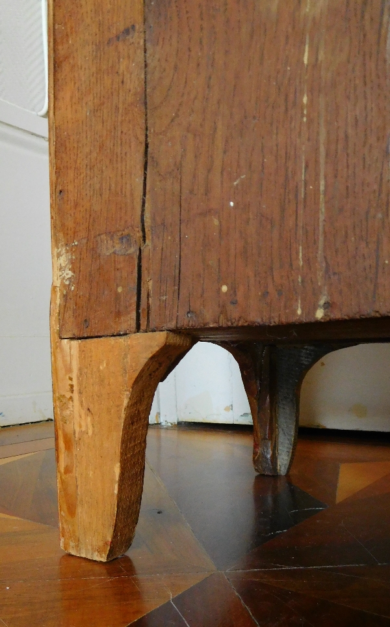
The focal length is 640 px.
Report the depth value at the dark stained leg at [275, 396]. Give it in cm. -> The depth is 65.2 centimeters.
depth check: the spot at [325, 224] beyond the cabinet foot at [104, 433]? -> no
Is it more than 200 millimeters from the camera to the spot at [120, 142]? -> yes
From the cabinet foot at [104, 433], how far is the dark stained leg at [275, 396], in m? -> ~0.270 meters
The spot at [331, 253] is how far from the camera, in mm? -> About 341 millimeters from the camera.
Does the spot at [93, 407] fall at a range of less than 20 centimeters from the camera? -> no
